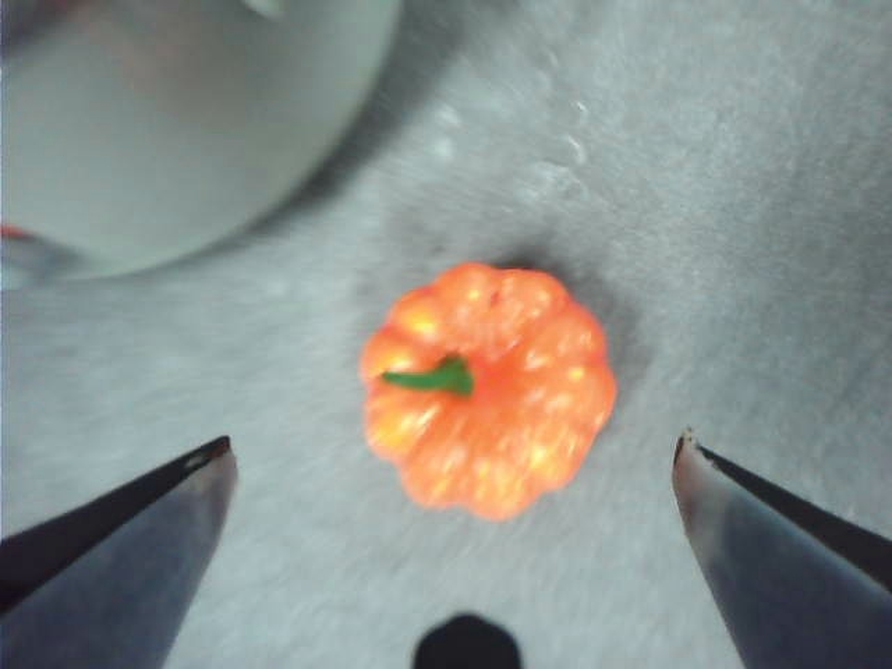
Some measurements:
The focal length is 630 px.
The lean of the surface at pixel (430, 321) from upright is 77°.
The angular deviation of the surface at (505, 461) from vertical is 79°.
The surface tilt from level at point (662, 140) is 0°.
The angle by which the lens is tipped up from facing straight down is 11°.
